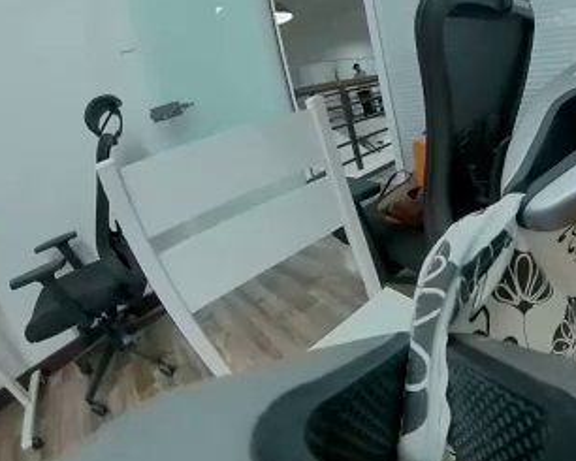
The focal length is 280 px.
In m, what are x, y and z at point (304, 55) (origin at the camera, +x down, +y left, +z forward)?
(-1.458, -0.036, 2.224)

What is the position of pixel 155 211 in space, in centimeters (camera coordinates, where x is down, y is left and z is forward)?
(-2.3, 18.6, 42.4)

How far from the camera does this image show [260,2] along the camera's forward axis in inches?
66.79

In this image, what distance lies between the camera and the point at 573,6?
15.53 inches

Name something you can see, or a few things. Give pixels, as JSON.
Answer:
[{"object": "cushion", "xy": [535, 285]}]

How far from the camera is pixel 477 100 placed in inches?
19.10

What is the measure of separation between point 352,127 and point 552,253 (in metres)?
2.756

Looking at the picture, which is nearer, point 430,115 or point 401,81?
point 430,115

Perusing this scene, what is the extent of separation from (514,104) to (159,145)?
5.826 feet

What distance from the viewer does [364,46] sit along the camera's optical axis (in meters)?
2.449

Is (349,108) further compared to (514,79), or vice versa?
(349,108)

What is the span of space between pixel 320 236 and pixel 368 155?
2605 mm

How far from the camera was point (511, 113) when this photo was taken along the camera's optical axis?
0.581 m

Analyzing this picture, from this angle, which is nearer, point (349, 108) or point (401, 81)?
point (401, 81)

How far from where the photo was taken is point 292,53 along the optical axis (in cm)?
215.1

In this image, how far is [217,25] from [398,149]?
1.387 m

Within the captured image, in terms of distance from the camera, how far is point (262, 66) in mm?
1829

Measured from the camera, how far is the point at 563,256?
112 mm
